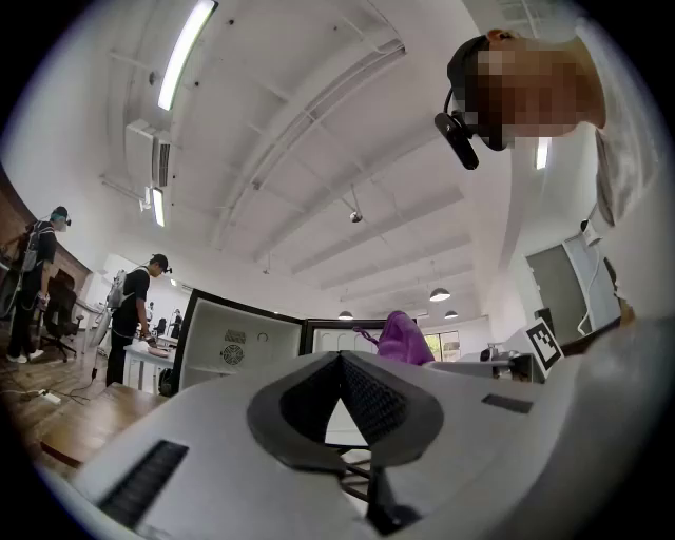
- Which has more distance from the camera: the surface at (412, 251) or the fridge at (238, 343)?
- The surface at (412, 251)
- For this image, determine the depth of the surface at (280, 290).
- 5.13 metres
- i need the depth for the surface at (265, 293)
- 4.76 metres
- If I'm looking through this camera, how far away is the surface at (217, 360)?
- 0.50 metres
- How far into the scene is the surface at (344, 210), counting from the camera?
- 3.18 metres
